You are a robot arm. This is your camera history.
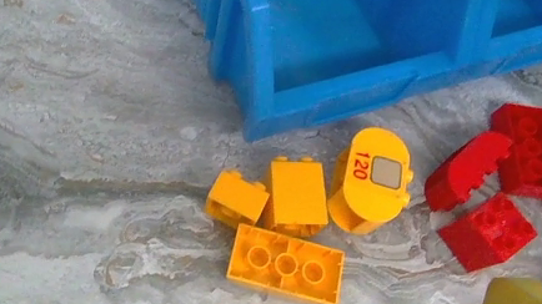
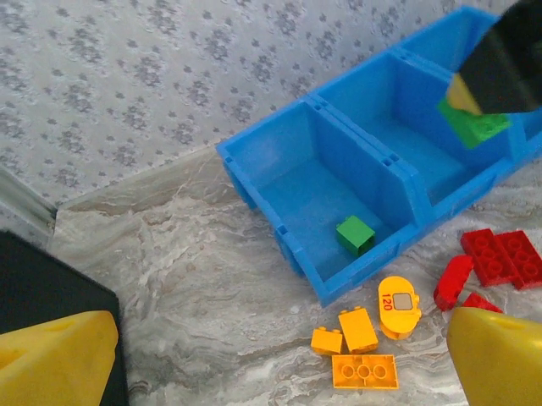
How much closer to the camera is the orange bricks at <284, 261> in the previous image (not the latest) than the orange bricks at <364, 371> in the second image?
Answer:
2 inches.
